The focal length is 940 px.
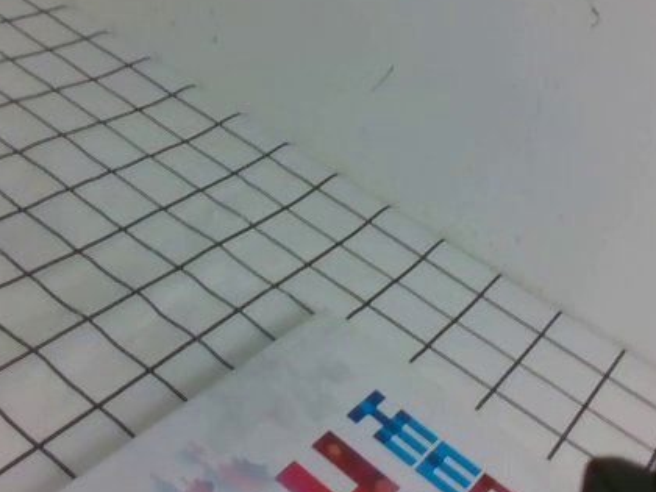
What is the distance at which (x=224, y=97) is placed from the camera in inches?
30.37

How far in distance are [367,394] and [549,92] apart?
0.231 metres

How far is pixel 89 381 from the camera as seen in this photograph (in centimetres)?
49.5

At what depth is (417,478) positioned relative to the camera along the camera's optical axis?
1.653 ft

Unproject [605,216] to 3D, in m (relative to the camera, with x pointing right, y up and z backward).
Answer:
(0.181, 0.019, -0.638)

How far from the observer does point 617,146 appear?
61.1 centimetres

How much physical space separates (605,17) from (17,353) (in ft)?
1.276

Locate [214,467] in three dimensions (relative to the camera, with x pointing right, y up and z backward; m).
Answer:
(-0.056, -0.110, -0.465)

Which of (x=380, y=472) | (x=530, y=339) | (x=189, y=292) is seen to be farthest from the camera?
(x=530, y=339)

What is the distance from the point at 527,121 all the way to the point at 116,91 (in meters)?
0.309

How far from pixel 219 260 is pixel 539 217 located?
0.225 meters

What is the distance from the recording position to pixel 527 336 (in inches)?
25.68

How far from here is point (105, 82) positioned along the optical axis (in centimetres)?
73.1

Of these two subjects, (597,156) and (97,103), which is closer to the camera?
(597,156)

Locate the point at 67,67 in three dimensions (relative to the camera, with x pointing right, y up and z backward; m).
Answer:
(-0.201, 0.138, -0.729)

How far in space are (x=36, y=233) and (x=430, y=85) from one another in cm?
28.5

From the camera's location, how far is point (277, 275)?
61.8cm

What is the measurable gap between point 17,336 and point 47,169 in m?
0.159

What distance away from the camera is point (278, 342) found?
55.4 centimetres

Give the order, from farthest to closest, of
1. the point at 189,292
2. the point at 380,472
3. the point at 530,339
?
the point at 530,339 → the point at 189,292 → the point at 380,472

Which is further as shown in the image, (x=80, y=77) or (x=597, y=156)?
(x=80, y=77)

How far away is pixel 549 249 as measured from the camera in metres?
0.673
